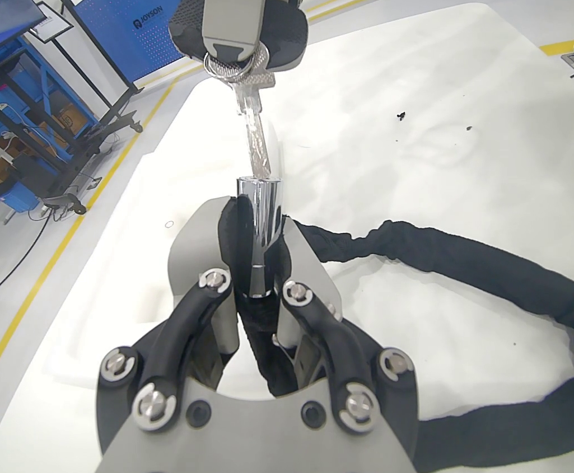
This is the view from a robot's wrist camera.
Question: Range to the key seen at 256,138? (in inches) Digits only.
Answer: 4.5

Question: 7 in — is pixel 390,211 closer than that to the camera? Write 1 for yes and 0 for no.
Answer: 0

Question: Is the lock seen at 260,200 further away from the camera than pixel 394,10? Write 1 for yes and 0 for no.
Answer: 0

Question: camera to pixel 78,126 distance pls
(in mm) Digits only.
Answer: 2445

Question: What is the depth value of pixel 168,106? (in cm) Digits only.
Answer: 238.6

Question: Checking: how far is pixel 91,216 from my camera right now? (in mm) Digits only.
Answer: 1680

